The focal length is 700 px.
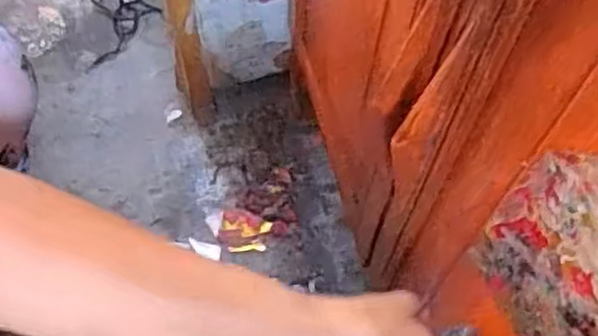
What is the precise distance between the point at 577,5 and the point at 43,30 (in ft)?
2.939

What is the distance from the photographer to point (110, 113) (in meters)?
0.954

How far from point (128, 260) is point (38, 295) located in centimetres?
5.2

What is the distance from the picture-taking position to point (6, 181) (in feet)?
1.202

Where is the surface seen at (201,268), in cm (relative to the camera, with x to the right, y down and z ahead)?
(-5.4, 5.5, 37.8)

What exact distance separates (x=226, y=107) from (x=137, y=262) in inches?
23.35

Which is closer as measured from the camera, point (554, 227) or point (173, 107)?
point (554, 227)

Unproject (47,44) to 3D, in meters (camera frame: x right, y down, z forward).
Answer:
(-0.368, -0.179, 1.017)

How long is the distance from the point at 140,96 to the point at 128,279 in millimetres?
635

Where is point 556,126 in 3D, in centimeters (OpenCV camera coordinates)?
(10.7, -1.6, 30.5)

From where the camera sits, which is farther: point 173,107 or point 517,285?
point 173,107

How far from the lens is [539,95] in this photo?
1.040ft

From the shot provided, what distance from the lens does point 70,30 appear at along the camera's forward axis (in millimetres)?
1027

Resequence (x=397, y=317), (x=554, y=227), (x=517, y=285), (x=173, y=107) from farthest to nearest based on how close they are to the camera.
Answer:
(x=173, y=107) > (x=397, y=317) > (x=517, y=285) > (x=554, y=227)

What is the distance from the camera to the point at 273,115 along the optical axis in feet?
3.097

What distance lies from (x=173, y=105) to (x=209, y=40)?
18.7 cm

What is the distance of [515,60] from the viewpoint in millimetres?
330

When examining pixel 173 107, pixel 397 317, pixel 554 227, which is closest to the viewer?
pixel 554 227

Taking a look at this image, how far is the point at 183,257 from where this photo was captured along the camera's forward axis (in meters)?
0.379

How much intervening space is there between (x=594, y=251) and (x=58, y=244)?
256 millimetres

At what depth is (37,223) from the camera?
359 mm

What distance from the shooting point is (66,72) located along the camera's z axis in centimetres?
98.9
